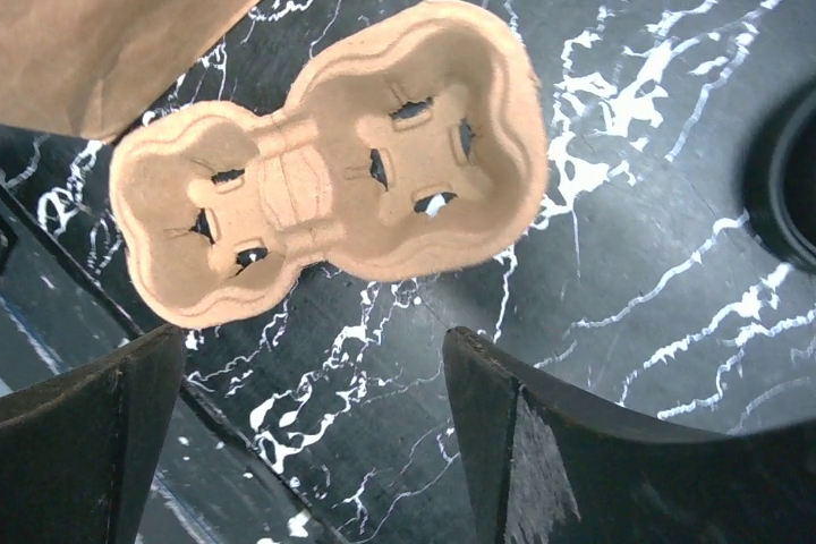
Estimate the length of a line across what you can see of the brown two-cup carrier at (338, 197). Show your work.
Actual size: about 9.5 cm
Edges: (303, 67), (360, 277)
Apparent size = sqrt((360 - 303)^2 + (277 - 67)^2) = 218 px
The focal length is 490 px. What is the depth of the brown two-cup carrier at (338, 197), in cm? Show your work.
Distance from the camera = focal length * actual size / apparent size = 490 * 9.5 / 218 = 21.4 cm
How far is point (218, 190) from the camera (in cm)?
28.5
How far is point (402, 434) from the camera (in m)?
0.275
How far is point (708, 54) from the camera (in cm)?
19.7
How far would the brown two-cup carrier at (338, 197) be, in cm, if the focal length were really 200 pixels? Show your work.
Distance from the camera = focal length * actual size / apparent size = 200 * 9.5 / 218 = 8.7 cm
